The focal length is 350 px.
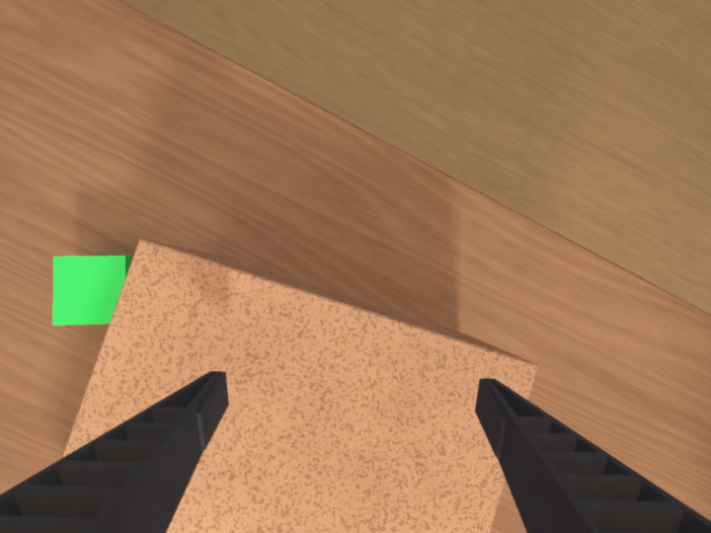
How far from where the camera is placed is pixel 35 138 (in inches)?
7.96

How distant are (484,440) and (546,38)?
45.34 inches

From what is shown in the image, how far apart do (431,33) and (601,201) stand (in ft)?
2.09

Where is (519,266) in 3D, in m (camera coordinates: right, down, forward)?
(0.105, 0.000, 0.223)

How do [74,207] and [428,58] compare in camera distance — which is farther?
[428,58]

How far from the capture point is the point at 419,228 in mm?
219

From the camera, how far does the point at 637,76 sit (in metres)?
0.96

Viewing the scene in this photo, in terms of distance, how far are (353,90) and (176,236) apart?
818 millimetres

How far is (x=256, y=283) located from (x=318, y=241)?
0.09m

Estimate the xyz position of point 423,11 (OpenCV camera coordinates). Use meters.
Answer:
(0.177, -0.668, 0.915)

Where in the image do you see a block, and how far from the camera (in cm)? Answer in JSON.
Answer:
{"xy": [87, 288], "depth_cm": 17.0}

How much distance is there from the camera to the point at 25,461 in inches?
7.74

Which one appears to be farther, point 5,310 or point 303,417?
point 5,310

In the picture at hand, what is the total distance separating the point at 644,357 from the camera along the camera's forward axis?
22.8 centimetres

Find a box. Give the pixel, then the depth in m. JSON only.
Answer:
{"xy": [303, 401], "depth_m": 0.129}

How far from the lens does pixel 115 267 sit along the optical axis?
0.17 m

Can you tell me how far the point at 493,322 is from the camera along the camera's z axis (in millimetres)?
221

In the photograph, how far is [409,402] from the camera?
13.2cm

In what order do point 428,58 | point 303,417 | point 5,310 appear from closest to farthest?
point 303,417
point 5,310
point 428,58
